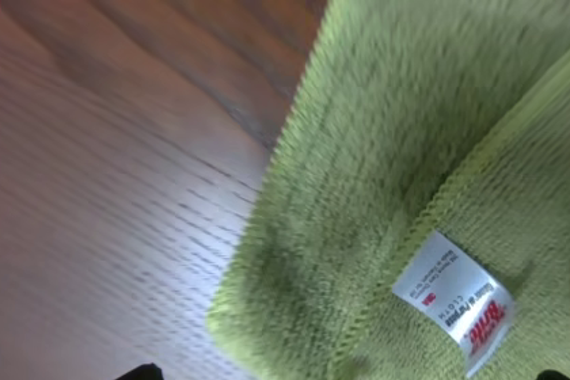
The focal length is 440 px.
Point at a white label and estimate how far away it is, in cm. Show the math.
Pixel: (447, 285)
Edge pixels: (410, 263), (499, 343)
Size in the image = sqrt((499 - 410)**2 + (343 - 263)**2) = 120 px
Actual size ~ 3.4 cm
Depth = focal length * actual size / size in the image = 440 * 3.4 / 120 = 12.5 cm
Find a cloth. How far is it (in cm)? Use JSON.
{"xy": [548, 128], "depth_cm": 11.1}
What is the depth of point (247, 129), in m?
0.12
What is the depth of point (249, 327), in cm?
13.7
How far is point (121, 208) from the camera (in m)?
0.14
